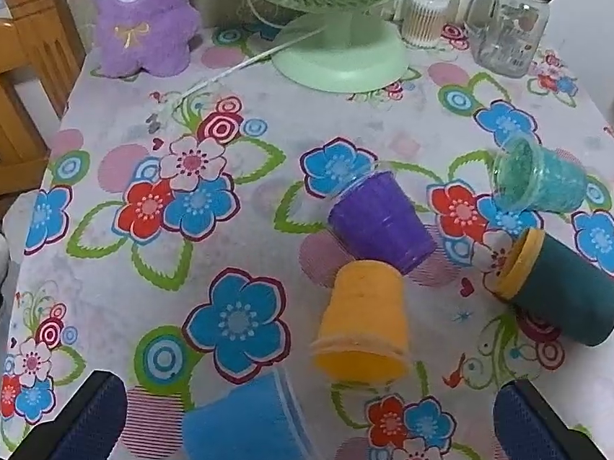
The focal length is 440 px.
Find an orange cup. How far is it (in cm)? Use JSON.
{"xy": [361, 342], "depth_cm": 27.2}
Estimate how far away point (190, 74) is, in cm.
51.2
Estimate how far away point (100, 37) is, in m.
0.465
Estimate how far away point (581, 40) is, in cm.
62.4
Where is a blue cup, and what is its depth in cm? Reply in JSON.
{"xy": [252, 430], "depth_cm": 24.7}
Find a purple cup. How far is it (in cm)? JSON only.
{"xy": [373, 218], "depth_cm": 33.1}
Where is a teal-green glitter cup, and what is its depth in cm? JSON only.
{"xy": [533, 177], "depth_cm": 35.4}
